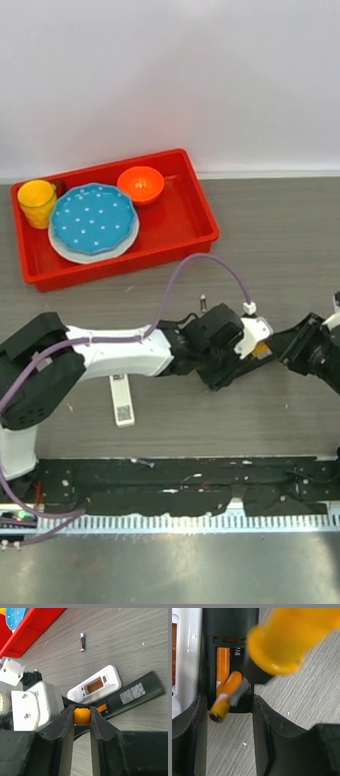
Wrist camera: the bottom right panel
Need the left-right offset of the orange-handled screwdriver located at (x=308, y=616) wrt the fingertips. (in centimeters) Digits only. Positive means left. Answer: -2.0
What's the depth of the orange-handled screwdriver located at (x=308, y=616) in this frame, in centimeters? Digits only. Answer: 4.2
